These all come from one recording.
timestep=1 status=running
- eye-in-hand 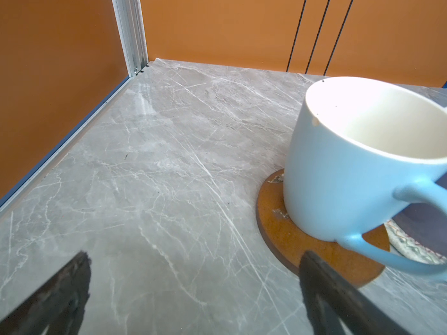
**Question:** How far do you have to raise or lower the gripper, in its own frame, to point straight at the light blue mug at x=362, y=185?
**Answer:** In the wrist camera image, the vertical offset of the light blue mug at x=362, y=185 from the gripper's pointing line is 13 millimeters up.

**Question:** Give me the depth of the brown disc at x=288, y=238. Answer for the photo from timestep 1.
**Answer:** The distance between the lens and the brown disc at x=288, y=238 is 183 millimeters.

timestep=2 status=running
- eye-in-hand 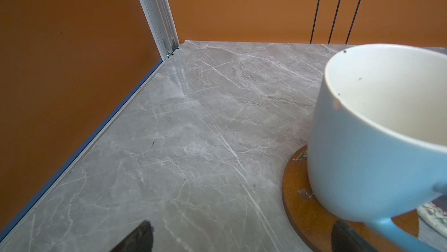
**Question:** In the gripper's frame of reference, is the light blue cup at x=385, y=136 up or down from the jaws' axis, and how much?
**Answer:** In the gripper's frame, the light blue cup at x=385, y=136 sits relative to its pointing line, up or down, at 51 millimeters up.

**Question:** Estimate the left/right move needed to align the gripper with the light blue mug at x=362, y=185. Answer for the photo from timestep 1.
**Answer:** The lateral offset of the light blue mug at x=362, y=185 from the gripper fingertips is 94 millimeters to the right.

